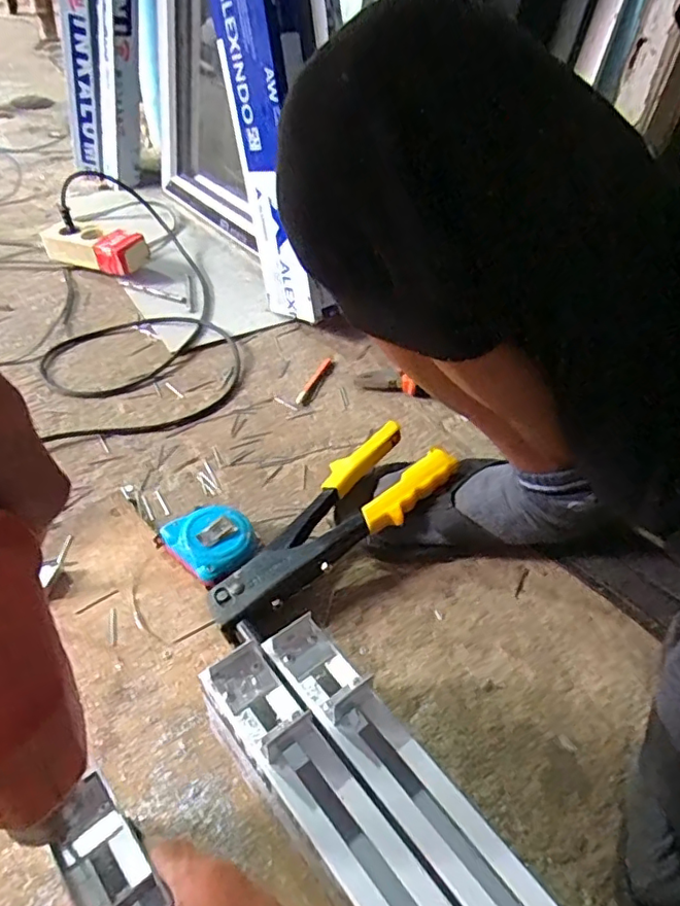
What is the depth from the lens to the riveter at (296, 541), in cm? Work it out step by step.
Edges: (214, 617), (443, 449)
Physical size across the line of sight: about 25.1 cm
Size in pixels = sqrt((443 - 214)^2 + (617 - 449)^2) = 284 px
Focal length: about 600 px
Depth = focal length * physical size / size in pixels = 600 * 25.1 / 284 = 53.0 cm
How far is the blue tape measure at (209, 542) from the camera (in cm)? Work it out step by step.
Edges: (179, 562), (246, 516)
Physical size across the line of sight: about 7.2 cm
Size in pixels = sqrt((246 - 179)^2 + (562 - 516)^2) = 81 px
Depth = focal length * physical size / size in pixels = 600 * 7.2 / 81 = 53.3 cm
